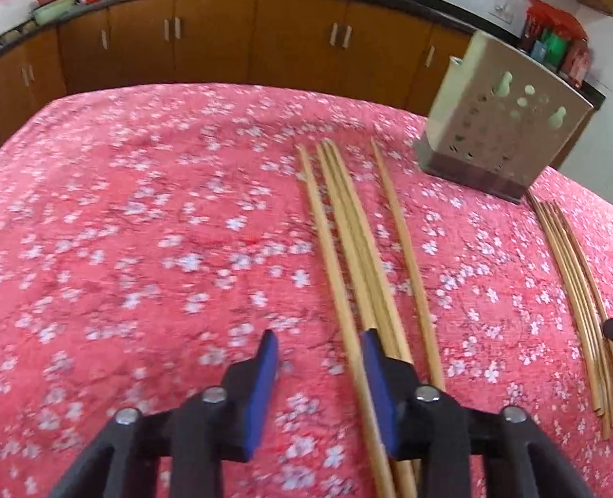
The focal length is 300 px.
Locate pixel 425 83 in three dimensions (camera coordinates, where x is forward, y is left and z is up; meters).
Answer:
(1.205, -0.561, 0.807)

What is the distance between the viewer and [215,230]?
18.0cm

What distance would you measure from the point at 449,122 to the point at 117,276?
0.272m

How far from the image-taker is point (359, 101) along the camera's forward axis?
33.3 centimetres

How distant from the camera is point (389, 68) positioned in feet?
3.841

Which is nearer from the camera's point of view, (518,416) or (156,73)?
(518,416)

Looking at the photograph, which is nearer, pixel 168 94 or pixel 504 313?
pixel 504 313

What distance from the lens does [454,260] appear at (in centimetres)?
19.3

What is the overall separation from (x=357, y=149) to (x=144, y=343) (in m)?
0.230

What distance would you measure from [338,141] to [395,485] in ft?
0.870

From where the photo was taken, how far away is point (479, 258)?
0.199m

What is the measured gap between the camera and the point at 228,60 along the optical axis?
45.92 inches

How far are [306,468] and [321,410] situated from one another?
0.029 m

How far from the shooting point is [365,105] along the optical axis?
0.327 meters

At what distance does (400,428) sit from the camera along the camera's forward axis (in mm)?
65

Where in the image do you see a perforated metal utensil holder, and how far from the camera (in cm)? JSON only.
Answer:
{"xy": [501, 119], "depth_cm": 19.9}

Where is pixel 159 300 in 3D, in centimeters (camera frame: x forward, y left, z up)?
(14.6, 8.0, -2.7)

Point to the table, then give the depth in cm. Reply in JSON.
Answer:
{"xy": [104, 240], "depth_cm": 16.3}

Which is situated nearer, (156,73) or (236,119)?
(236,119)
